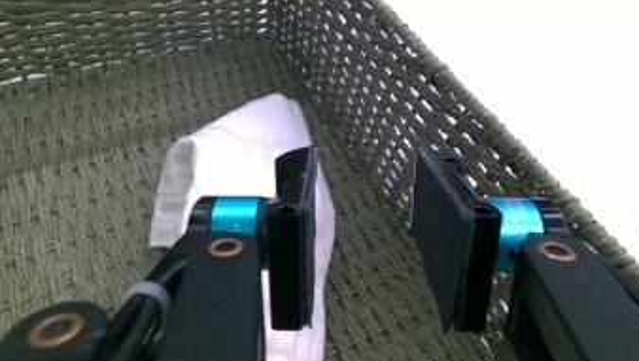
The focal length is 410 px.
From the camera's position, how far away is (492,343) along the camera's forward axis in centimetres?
22.5

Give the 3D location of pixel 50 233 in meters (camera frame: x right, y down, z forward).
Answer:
(-0.154, 0.030, 0.237)

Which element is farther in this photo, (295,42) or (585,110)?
(585,110)

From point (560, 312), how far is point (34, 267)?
0.253m

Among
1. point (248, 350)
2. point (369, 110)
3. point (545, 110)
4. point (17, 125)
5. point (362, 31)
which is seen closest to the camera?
point (248, 350)

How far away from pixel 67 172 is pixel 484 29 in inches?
16.05

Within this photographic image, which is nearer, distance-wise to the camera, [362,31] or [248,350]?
[248,350]

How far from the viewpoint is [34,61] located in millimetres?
285

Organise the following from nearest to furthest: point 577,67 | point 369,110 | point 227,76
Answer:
1. point 369,110
2. point 227,76
3. point 577,67

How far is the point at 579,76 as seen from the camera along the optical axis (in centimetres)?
40.3

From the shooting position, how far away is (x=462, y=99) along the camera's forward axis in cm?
18.3

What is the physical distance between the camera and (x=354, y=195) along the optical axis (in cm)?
27.6

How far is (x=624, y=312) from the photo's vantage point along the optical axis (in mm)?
57

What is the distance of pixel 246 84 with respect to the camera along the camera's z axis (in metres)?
0.324

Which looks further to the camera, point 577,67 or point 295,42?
point 577,67

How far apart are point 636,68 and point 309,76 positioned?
14.30 inches

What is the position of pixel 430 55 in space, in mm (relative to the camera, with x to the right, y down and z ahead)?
(53, -60, 193)

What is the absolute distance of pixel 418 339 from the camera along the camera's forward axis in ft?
0.753

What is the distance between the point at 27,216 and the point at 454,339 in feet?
0.838

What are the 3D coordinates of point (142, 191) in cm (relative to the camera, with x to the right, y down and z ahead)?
(-11.1, 0.7, 25.9)

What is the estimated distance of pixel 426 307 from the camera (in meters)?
0.240

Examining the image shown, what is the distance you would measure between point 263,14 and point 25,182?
0.216 metres

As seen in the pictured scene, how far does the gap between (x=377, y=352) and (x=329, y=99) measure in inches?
6.74
